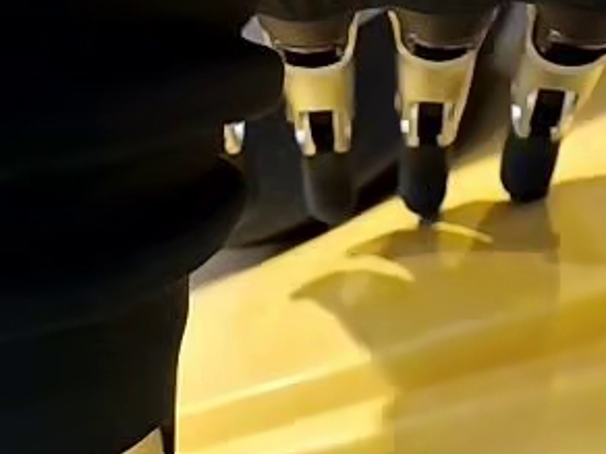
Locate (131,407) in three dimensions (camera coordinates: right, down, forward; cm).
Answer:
(-1.9, 2.0, 7.5)

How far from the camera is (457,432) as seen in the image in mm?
114

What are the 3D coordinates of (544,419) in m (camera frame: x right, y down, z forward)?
(0.043, 0.034, 0.110)

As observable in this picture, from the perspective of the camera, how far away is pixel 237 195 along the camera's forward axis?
0.228 feet

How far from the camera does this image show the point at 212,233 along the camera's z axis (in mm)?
67

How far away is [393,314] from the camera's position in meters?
0.134

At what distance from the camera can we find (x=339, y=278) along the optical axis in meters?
0.168

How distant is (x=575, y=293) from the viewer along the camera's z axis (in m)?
0.108

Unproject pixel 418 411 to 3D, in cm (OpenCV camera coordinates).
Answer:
(2.1, 3.4, 11.6)

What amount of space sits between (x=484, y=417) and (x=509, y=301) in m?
0.022

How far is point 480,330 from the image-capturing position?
11.5 cm

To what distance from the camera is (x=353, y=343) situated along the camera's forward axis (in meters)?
0.130

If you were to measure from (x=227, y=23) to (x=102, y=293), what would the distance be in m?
0.026

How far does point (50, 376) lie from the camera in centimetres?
6.7

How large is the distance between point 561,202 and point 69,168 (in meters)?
0.119
